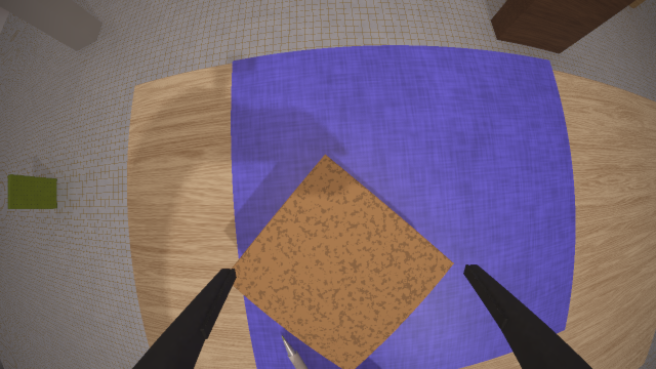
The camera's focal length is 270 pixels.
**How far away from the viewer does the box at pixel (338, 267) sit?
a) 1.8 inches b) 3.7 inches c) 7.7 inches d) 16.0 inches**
c

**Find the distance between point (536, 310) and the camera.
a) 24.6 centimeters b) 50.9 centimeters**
a

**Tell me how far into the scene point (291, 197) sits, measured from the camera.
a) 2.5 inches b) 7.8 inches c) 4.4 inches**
b

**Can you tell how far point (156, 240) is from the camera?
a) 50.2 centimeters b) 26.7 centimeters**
b

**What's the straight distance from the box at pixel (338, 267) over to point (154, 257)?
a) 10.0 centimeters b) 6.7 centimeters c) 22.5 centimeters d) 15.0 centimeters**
c

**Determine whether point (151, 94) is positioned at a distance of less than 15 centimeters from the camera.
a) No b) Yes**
a

